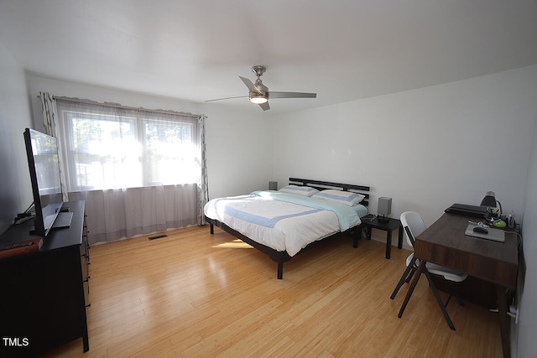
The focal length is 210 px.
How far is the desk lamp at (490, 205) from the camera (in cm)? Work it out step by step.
Endpoints: (482, 199), (502, 213)
True size ≈ 24.9 cm
Apparent size = √((502 - 482)² + (213 - 199)²) = 24 px
Depth = focal length · true size / apparent size = 210 · 24.9 / 24 = 217.9 cm
